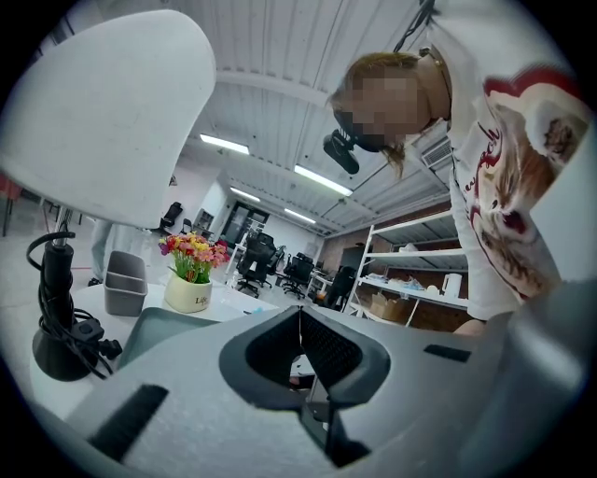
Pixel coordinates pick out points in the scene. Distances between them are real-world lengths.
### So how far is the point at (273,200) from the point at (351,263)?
Approximately 3.7 m.

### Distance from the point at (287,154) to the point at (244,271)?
Approximately 2.6 m.

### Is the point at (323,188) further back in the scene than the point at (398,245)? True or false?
True.

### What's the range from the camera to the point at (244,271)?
Approximately 2.3 m.

